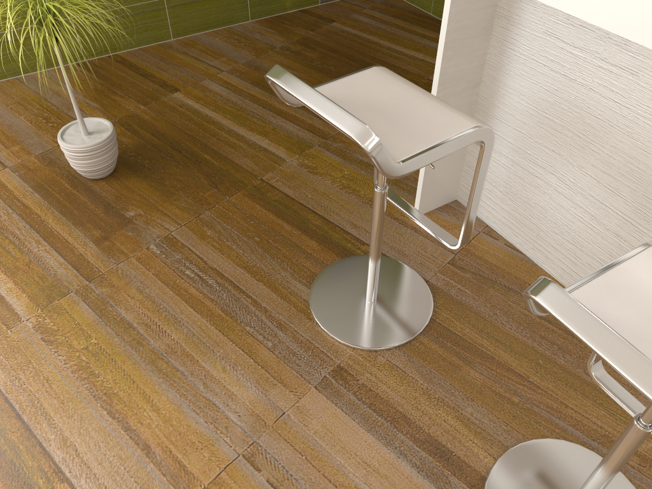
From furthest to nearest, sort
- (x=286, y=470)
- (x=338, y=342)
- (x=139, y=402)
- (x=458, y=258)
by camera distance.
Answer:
(x=458, y=258) → (x=338, y=342) → (x=139, y=402) → (x=286, y=470)

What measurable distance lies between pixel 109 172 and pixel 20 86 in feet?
3.42

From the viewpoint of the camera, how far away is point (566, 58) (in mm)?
1636

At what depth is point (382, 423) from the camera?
5.26ft

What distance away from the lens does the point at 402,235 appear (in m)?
2.17

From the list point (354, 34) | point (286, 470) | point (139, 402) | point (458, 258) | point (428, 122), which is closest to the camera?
point (428, 122)

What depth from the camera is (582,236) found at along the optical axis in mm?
1829

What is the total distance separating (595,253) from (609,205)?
0.59ft

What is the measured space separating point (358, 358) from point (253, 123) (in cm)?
143

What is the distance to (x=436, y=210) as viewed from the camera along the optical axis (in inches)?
89.5

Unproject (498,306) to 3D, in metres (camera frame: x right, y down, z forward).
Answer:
(0.59, 0.21, 1.91)

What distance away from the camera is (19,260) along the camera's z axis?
2061 mm

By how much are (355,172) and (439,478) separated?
4.44 feet

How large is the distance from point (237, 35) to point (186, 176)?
4.67 feet

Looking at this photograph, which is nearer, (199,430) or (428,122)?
(428,122)

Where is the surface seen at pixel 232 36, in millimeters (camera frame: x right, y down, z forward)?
(-568, -1266, 3440)

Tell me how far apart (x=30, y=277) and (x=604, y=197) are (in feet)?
6.32

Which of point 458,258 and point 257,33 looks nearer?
point 458,258

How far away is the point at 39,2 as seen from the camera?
1.92m

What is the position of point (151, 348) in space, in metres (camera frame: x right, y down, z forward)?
(-0.55, 0.33, 1.78)

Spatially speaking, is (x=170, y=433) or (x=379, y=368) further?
(x=379, y=368)

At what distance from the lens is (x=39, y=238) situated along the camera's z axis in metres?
2.14

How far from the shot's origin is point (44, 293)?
1947mm
